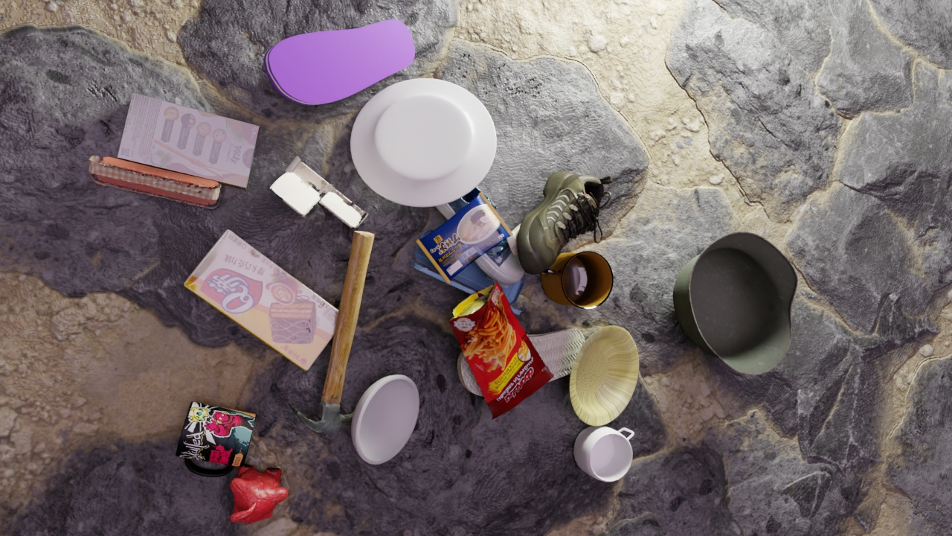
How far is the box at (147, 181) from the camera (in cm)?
103.0
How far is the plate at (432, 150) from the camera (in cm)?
112.8
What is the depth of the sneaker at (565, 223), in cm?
115.8
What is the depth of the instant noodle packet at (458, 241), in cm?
111.7
